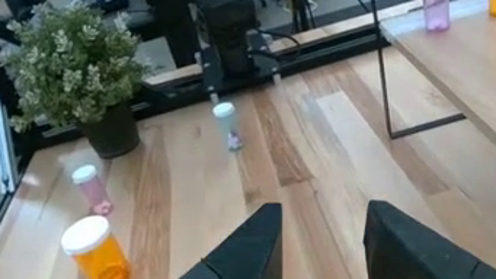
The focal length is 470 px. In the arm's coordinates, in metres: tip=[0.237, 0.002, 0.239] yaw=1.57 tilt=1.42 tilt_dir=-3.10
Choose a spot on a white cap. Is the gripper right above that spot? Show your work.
White cap: pixel (86, 234)
Going straight down, the gripper lands: below the image
Gap right in the image: about -0.244 m
Gap up in the image: about 0.248 m
Image right, in the arm's axes = (cos(yaw), sin(yaw)) = (cos(1.57), sin(1.57)) = (0.001, 1.000)
Image up, in the arm's axes = (-sin(yaw), cos(yaw)) = (-1.000, 0.001)
Move = gap right * image right + gap up * image up = -0.244 * (0.001, 1.000) + 0.248 * (-1.000, 0.001) = (-0.248, -0.244) m
Goal = tip + move = (0.237, 0.002) + (-0.248, -0.244) = (-0.011, -0.242) m
Length of the move = sqrt((-0.248)^2 + (-0.244)^2) = 0.348 m
Lined up (within 0.02 m)? 0.348 >= 0.02, so no
